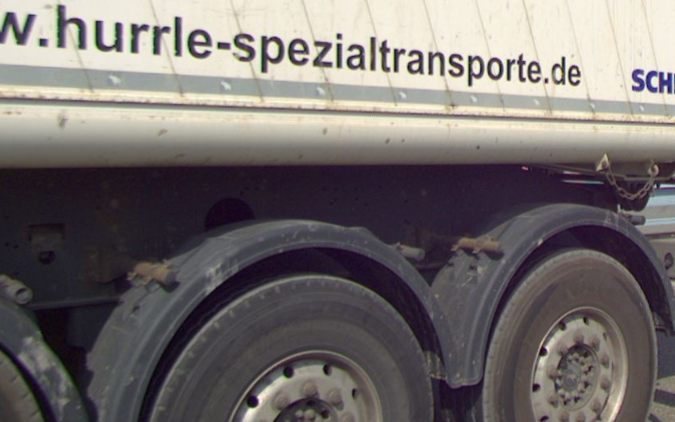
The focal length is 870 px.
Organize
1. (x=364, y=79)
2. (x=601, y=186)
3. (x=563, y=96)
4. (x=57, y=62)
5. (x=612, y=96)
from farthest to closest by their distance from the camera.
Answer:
(x=601, y=186)
(x=563, y=96)
(x=612, y=96)
(x=364, y=79)
(x=57, y=62)

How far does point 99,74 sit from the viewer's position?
2947 millimetres

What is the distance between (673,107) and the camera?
374cm

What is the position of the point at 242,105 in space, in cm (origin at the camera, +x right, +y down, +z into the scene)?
(-33, -37, 319)

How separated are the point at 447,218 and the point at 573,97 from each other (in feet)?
2.89

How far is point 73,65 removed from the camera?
2403 millimetres

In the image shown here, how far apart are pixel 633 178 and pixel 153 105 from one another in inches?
103

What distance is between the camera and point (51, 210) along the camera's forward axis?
3245mm

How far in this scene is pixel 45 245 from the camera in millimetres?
3405

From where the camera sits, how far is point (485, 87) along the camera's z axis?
3.16 metres

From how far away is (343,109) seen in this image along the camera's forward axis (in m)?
3.43

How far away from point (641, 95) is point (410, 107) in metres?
1.04

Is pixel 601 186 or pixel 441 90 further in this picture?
pixel 601 186

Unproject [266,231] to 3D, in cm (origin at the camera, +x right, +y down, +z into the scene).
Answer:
(-37, 10, 493)

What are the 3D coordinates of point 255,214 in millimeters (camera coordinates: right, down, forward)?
(-423, 12, 4851)

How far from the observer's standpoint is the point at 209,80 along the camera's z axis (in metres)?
3.14

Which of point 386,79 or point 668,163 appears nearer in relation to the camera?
point 386,79

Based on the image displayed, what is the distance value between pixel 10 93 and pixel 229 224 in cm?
215

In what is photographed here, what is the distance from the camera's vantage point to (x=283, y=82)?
3.28m

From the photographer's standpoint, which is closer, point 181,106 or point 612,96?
point 181,106

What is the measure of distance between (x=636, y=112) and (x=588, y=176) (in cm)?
104

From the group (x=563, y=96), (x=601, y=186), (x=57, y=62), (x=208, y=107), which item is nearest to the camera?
(x=57, y=62)

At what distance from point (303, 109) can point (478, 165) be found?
81cm
